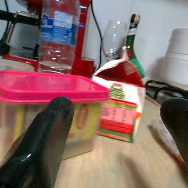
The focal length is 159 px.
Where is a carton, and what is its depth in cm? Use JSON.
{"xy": [122, 106], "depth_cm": 17.9}
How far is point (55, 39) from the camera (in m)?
0.26
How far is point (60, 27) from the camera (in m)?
0.26
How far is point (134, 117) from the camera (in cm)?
18.1
